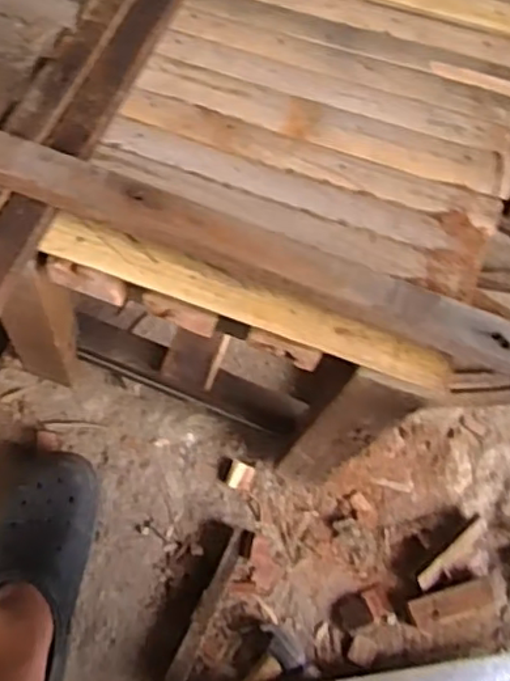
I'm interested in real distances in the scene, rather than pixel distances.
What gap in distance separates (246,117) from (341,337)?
0.653ft

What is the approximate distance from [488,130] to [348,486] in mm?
472

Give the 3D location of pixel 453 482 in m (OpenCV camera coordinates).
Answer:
(0.236, 0.168, 0.926)

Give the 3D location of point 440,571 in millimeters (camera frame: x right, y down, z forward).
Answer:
(208, 260, 882)

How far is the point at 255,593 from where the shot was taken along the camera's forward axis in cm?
86.7

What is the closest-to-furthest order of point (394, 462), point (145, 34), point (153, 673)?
point (145, 34) < point (153, 673) < point (394, 462)

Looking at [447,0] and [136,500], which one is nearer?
[447,0]

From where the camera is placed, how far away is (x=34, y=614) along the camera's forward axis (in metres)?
0.73

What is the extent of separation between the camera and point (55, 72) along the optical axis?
1.779 ft

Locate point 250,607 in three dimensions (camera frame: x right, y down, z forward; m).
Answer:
(-0.008, 0.300, 0.862)

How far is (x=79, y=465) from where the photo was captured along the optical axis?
2.669 feet

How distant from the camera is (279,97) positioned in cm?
59.0

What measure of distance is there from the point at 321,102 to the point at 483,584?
1.945ft

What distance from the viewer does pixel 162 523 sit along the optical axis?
88.2 centimetres

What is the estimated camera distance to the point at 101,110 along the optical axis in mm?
541

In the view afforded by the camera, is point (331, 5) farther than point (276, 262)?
Yes

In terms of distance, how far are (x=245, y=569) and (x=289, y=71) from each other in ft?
1.84

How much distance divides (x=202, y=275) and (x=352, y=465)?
1.464 feet

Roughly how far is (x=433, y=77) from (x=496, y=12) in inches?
3.86

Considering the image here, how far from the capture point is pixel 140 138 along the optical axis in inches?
22.11

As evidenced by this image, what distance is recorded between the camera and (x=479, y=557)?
918 mm

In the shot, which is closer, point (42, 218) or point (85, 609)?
point (42, 218)

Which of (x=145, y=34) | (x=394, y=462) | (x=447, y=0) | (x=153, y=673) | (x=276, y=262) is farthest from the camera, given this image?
(x=394, y=462)
